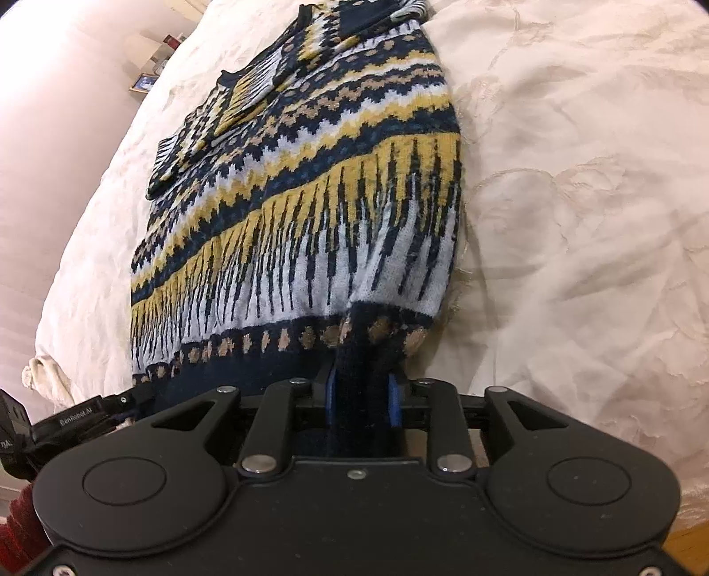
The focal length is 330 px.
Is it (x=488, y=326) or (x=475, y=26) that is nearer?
(x=488, y=326)

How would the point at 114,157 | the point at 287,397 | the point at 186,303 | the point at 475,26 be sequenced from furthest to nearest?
the point at 114,157, the point at 186,303, the point at 475,26, the point at 287,397

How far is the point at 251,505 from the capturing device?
45 millimetres

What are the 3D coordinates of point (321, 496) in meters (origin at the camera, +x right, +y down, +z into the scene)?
(-0.007, 0.035, 0.049)

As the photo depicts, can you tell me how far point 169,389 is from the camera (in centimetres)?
23.5

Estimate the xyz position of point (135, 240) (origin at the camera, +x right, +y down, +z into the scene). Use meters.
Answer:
(-0.320, -0.072, 0.386)

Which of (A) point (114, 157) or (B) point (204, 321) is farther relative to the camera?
(A) point (114, 157)

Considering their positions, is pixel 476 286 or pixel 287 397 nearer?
pixel 287 397

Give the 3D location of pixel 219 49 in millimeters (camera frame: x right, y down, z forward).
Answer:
(-303, -517, 516)

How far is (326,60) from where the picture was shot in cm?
25.0

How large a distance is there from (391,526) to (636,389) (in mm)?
102

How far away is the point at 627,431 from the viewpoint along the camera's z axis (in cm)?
8.2

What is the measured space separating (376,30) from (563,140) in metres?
0.205

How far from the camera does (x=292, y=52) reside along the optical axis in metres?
0.274

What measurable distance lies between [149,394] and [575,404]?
1.037 feet

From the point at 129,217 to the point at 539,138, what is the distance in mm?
545

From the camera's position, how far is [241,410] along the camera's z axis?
84 millimetres

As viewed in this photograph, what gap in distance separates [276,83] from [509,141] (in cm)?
23.9

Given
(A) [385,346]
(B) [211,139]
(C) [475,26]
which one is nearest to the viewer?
(A) [385,346]

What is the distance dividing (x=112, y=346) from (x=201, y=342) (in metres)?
0.245

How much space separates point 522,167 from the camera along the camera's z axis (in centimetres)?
13.4

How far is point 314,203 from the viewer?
18.3cm

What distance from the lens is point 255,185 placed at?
0.230 meters
